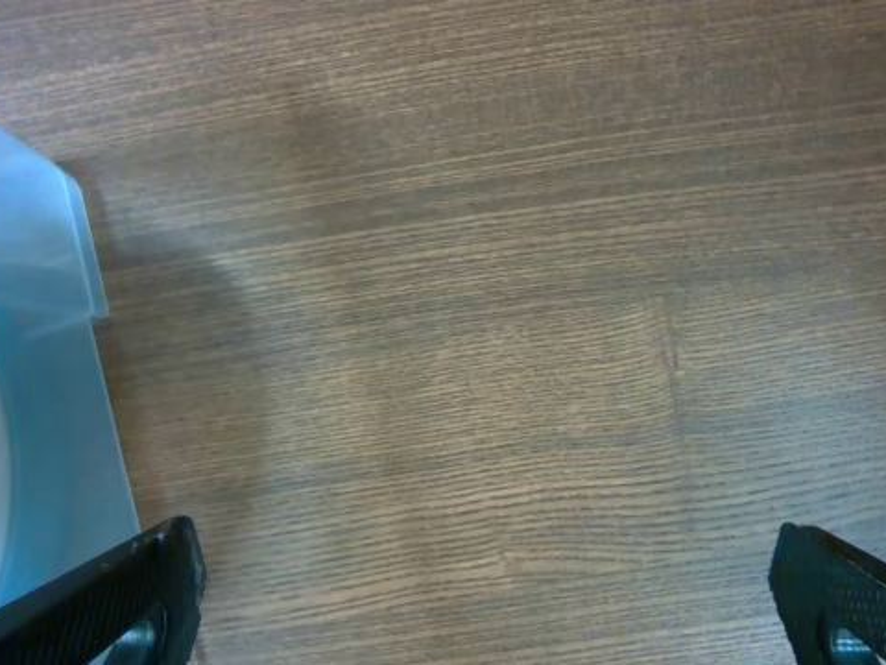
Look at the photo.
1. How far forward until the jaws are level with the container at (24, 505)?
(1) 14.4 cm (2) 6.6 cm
2
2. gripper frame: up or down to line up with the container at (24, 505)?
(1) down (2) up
1
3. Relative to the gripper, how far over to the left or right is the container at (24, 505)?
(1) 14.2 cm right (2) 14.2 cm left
2
